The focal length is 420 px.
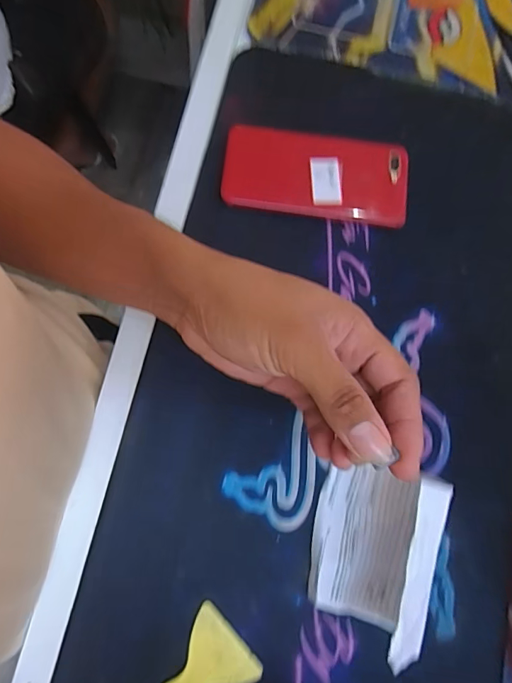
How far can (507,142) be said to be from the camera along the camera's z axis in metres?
0.38

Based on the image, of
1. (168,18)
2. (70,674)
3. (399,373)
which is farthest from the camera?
(168,18)

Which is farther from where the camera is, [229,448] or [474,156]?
[474,156]

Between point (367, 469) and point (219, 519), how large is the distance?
4.46 inches

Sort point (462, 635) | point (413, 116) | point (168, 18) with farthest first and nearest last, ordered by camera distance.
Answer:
point (168, 18) → point (413, 116) → point (462, 635)

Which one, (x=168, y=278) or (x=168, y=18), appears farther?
(x=168, y=18)

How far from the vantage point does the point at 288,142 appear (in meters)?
0.36

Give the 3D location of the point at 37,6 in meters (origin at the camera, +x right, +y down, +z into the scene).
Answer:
(-0.535, -0.810, 0.976)

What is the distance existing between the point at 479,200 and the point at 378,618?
34.2 centimetres

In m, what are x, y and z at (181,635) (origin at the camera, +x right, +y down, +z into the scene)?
(-0.052, 0.201, 0.285)

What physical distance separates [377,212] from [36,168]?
0.26 m

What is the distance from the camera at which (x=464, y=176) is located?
384mm

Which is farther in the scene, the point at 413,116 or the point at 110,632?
the point at 413,116

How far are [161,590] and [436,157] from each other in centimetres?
41.1

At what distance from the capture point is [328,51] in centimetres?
39.5

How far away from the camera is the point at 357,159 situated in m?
0.36

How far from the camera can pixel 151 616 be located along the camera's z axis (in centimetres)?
28.6

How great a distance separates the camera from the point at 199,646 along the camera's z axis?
0.935 feet

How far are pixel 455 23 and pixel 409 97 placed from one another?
0.10m

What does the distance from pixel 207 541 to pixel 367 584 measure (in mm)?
115

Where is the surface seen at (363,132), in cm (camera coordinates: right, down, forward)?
(9.2, -18.3, 37.8)

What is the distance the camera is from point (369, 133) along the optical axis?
37.9 centimetres

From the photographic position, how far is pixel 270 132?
1.178 feet
